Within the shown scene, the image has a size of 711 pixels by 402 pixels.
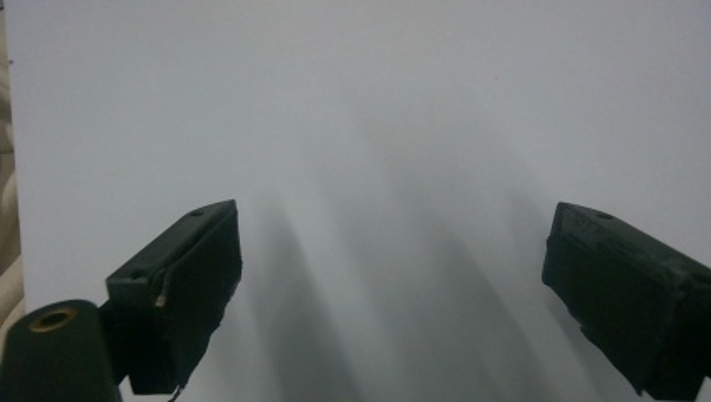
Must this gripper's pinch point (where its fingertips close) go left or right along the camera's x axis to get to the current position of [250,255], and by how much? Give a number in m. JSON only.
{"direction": "left", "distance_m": 0.044}

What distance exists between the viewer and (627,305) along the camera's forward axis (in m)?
0.067

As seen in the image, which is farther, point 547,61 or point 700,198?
point 547,61

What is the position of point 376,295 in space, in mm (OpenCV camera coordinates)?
(7, 31, 117)

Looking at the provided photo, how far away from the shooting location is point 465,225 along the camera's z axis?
0.418 ft

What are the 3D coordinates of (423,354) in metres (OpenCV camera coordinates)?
(0.020, 0.046, 0.109)

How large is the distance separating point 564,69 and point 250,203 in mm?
145

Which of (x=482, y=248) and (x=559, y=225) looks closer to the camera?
(x=559, y=225)

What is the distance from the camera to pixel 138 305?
0.060m

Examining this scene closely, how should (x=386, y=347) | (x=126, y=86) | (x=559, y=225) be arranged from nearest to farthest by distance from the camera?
(x=559, y=225), (x=386, y=347), (x=126, y=86)

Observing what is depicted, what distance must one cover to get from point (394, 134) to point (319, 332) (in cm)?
7.9

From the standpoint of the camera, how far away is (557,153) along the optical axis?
5.52 inches

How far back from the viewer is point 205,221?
7.9 centimetres

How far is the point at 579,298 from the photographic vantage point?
0.079 meters

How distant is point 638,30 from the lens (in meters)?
0.170

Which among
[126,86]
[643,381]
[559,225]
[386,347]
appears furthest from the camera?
[126,86]

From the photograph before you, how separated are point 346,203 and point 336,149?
24mm

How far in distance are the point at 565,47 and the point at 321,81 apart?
11.3cm

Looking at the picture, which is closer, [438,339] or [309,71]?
[438,339]

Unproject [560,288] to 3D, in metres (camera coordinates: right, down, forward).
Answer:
(0.048, 0.021, 0.085)

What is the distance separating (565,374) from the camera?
0.106 meters

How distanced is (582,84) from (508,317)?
0.109 metres

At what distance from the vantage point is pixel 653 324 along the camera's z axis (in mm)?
62

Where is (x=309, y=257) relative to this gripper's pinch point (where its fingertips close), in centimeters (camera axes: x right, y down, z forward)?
(-2.4, 1.3, 1.1)

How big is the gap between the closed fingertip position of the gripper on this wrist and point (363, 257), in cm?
1.7

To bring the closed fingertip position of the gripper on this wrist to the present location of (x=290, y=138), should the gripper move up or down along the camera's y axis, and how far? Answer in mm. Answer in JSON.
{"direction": "up", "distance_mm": 31}

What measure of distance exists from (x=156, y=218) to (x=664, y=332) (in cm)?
14.2
